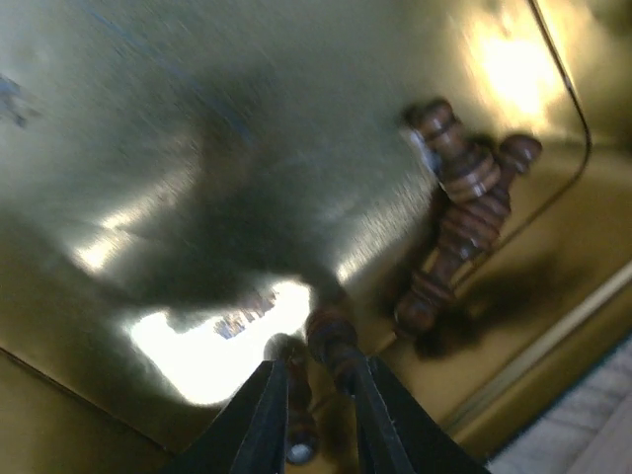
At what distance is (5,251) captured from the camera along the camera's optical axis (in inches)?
3.81

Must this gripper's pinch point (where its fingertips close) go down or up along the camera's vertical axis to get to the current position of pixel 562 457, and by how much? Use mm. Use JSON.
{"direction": "down", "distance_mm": 70}

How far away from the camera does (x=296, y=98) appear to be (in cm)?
10.3

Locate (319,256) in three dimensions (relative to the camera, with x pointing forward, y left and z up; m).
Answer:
(0.118, 0.000, -0.005)

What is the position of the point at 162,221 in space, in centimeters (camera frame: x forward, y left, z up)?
(10.4, 4.3, 0.5)

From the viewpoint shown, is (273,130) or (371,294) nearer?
(273,130)

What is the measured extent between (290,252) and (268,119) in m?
0.038

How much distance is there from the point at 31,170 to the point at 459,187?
112mm

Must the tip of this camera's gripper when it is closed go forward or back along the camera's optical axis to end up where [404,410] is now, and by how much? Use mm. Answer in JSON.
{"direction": "back", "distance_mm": 30}

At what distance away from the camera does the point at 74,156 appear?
94 millimetres

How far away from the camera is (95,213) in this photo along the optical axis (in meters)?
0.099

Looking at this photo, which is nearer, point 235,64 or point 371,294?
point 235,64

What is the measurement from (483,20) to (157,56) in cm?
9.0

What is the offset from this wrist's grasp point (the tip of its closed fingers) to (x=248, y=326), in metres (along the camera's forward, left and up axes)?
(0.024, 0.023, 0.008)

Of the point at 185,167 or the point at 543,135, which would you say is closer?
the point at 185,167

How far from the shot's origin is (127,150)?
0.097 m

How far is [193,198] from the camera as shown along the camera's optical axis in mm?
105

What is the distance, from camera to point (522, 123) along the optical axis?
4.84 inches

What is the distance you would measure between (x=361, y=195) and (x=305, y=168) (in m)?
0.019

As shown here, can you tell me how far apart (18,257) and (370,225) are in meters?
0.096

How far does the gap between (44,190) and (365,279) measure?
0.091 metres

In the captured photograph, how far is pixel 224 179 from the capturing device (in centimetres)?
10.5

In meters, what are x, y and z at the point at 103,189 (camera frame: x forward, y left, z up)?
(0.098, 0.055, 0.013)

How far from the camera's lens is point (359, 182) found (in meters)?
0.115

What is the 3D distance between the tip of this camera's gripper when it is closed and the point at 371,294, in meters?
0.039
